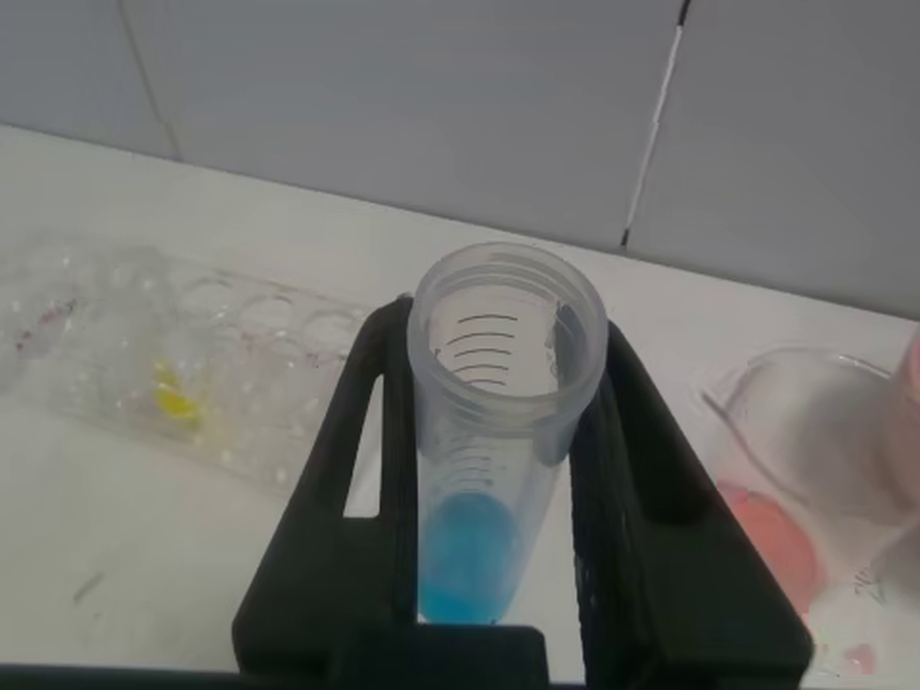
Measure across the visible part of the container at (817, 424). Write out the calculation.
True span ≈ 12.6 cm
Edge pixels: (761, 355), (888, 544)
Span in the image = √((888 - 761)² + (544 - 355)²) = 228 px
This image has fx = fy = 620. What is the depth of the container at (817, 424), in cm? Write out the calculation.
Distance from the camera = focal length · true span / span in the image = 620 · 12.6 / 228 = 34.3 cm
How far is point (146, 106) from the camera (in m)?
0.53
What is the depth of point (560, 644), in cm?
27.8
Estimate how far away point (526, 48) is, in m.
0.38
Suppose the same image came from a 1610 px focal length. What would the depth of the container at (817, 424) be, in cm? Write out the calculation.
Distance from the camera = focal length · true span / span in the image = 1610 · 12.6 / 228 = 89.0 cm
